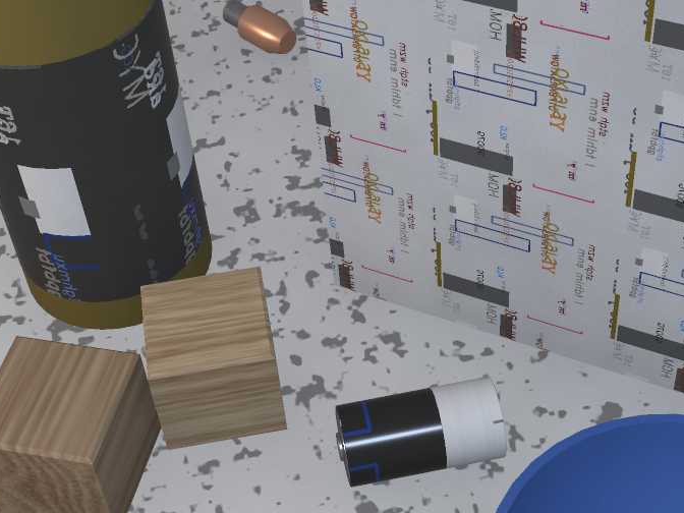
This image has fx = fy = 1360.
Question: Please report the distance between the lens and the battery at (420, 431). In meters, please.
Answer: 0.416 m

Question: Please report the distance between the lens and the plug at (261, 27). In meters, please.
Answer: 0.574 m

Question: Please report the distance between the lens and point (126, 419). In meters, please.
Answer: 0.419 m

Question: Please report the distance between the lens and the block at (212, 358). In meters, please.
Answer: 0.421 m

